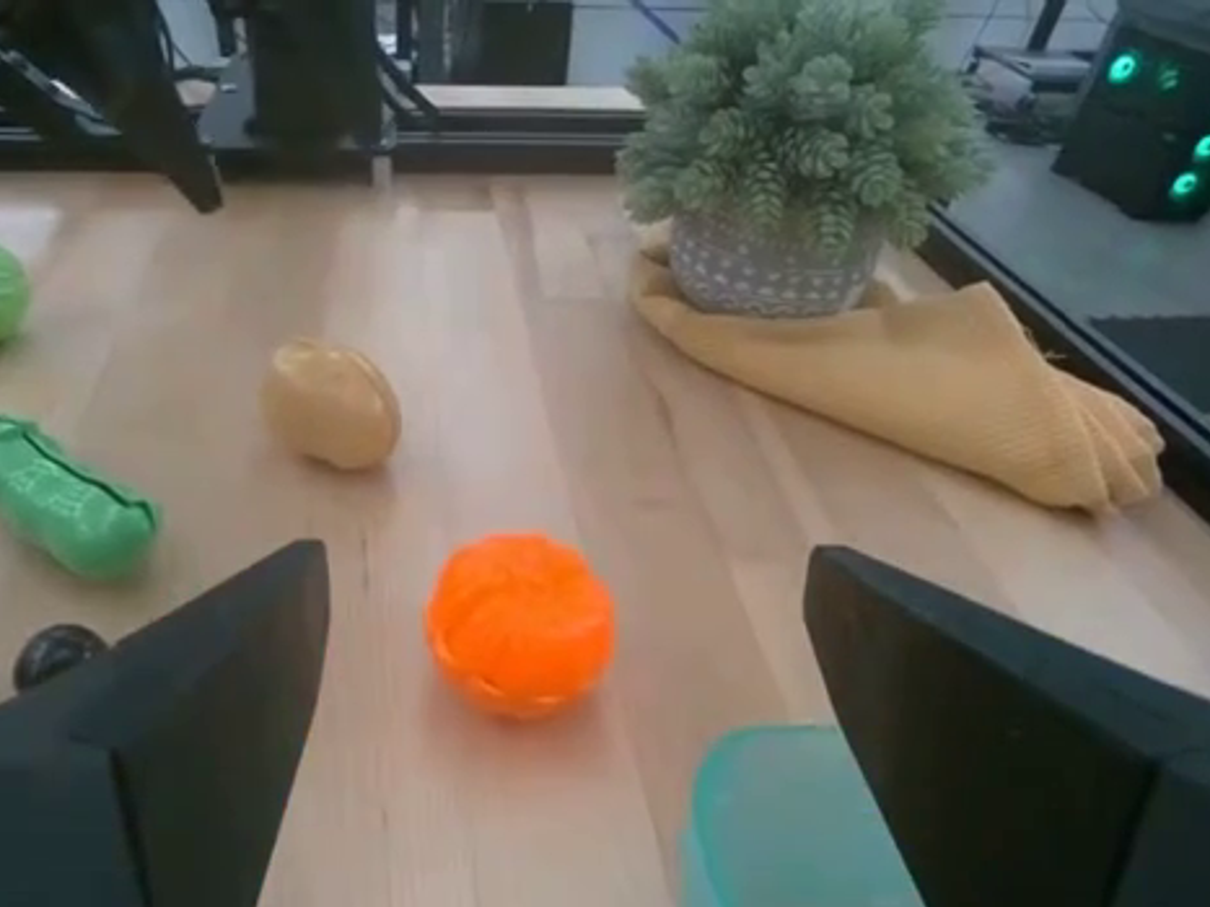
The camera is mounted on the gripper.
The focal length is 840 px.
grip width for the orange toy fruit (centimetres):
5.1
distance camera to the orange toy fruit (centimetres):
22.1
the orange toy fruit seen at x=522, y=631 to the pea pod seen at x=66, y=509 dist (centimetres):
14.6
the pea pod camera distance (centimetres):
25.8
